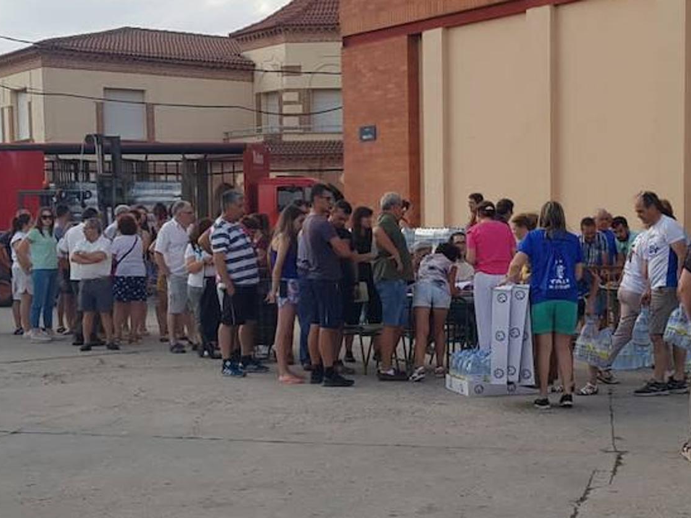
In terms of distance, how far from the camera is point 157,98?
46.7 meters

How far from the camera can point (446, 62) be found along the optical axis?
57.0 ft

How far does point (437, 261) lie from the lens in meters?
11.1

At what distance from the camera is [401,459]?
25.6 feet

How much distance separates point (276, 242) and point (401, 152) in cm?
719

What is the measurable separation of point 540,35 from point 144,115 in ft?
108

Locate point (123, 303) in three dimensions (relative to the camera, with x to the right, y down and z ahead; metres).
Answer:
(-2.90, 0.58, 14.15)

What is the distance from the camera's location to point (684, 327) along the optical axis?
9622 mm

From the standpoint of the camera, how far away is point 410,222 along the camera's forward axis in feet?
59.4

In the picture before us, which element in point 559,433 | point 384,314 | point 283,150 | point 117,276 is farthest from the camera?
point 283,150

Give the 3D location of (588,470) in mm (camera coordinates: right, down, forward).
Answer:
(1655, 1440, 7404)

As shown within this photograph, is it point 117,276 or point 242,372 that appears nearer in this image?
point 242,372

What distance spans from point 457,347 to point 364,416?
3382 millimetres

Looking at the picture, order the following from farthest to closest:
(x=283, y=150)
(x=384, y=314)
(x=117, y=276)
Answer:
(x=283, y=150) > (x=117, y=276) > (x=384, y=314)

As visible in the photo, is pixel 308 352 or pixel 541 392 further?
pixel 308 352

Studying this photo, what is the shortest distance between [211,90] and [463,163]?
106 feet

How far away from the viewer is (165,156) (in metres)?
30.3

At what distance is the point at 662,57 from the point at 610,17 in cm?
110

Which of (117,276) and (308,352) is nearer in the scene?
(308,352)

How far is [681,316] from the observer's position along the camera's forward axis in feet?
31.8

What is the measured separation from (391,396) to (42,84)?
37.1 m

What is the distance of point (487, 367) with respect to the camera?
1003 cm

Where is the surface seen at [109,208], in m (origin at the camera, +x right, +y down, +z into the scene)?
(-4.59, -0.99, 21.15)
